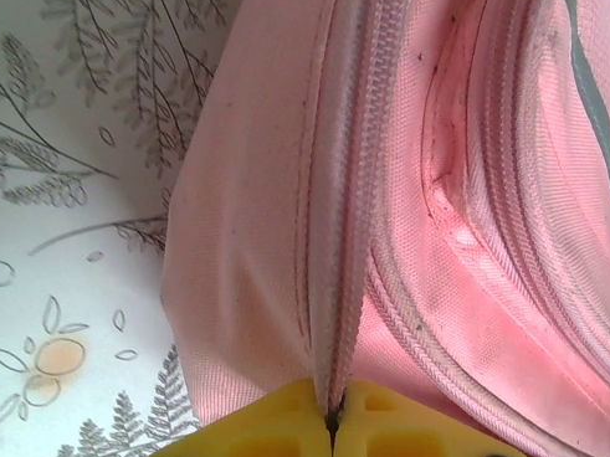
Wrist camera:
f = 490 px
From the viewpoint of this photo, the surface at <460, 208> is 11cm away.
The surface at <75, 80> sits 13cm from the camera.
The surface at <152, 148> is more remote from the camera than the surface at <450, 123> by 4cm.
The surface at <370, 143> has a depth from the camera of 7cm.
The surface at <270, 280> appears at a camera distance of 10cm.
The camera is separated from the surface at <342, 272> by 8cm.
